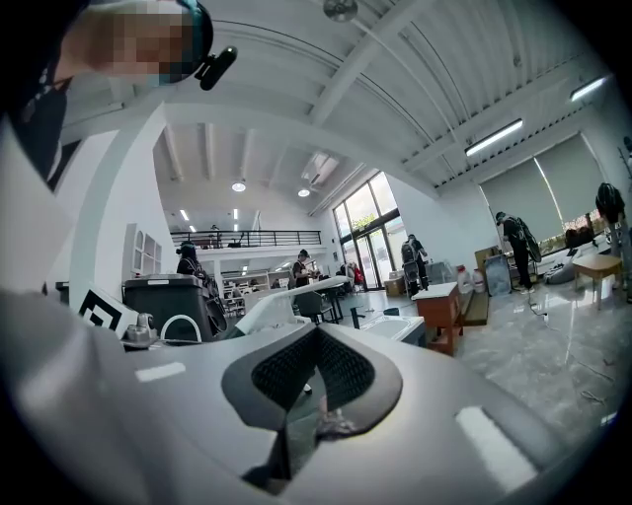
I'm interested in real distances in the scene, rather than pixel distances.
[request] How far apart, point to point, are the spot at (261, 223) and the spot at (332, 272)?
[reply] ~429.1 centimetres.
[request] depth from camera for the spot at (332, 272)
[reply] ~752.1 centimetres.
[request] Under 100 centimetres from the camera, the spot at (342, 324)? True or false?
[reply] False.
